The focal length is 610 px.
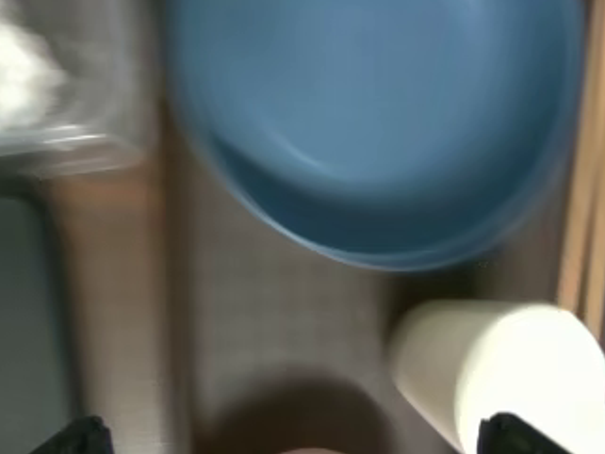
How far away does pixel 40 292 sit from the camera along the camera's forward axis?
273mm

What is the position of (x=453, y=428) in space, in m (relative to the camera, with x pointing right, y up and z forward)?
(0.063, -0.084, 0.256)

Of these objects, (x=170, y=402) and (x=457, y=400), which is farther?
(x=170, y=402)

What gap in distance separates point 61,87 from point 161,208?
0.071 meters

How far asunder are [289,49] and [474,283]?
0.535 feet

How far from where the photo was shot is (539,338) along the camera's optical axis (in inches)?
10.27

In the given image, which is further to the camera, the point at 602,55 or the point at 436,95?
the point at 602,55

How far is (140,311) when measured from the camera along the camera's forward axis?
28.9cm

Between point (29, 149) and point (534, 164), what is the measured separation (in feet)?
0.773

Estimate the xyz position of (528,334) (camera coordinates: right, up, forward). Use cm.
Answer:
(9.5, -4.5, 25.9)

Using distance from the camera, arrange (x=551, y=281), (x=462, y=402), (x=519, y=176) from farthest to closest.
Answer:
(x=551, y=281)
(x=519, y=176)
(x=462, y=402)

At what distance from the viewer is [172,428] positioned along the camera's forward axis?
0.296m

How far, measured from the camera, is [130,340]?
28.8 cm

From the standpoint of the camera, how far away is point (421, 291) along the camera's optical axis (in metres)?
0.336

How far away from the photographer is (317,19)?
308 mm

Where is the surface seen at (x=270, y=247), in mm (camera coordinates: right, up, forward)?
(-16, -10, 307)

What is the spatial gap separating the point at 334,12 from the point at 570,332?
0.189m

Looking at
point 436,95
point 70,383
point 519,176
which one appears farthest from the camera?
point 436,95

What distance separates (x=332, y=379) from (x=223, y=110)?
0.148m

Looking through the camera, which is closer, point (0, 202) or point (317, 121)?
point (0, 202)

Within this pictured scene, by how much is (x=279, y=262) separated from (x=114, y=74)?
11.9 centimetres

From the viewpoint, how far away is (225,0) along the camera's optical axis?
0.284 m

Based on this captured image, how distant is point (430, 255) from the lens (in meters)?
0.285
